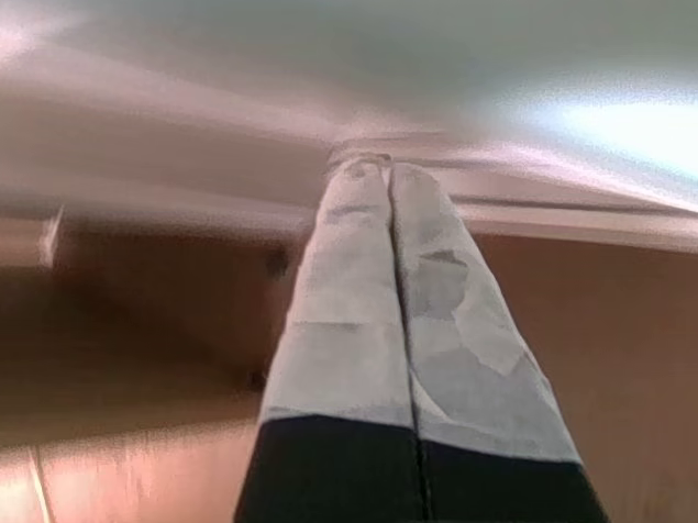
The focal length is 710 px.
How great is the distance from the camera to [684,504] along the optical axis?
0.705 metres

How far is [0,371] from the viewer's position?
2.920ft

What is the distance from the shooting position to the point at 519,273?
2.719ft

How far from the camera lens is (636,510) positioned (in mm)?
732

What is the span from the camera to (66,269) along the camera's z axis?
146.0cm

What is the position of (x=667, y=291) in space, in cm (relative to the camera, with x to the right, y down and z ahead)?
(31.9, 2.9, 72.4)

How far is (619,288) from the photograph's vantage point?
75.6 centimetres

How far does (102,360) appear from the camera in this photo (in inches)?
40.21

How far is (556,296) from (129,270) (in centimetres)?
87.6

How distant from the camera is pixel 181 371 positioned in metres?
1.066

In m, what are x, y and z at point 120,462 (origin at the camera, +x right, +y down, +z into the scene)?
(-0.426, 0.372, 1.322)

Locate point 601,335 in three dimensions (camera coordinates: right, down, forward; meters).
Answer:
(0.267, 0.078, 0.765)

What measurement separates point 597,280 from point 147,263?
33.76 inches

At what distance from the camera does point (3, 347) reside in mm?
962
